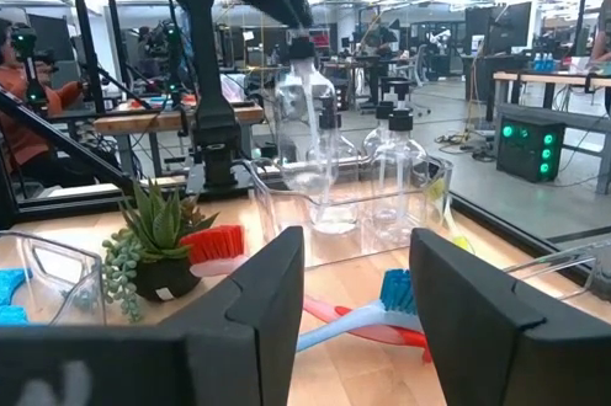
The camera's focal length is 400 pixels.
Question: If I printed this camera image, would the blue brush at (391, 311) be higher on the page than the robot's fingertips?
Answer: no

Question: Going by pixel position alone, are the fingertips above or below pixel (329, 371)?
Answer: above

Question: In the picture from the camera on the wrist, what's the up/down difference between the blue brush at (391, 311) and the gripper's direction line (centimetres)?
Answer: down by 16.4

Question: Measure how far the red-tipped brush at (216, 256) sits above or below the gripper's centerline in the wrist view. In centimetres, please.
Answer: down by 15.0

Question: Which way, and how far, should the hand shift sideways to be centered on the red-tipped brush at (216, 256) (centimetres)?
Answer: left by 11.0

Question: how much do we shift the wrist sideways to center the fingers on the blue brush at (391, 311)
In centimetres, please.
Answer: right by 5.1

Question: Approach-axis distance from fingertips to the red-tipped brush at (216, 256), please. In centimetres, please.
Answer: 24.8

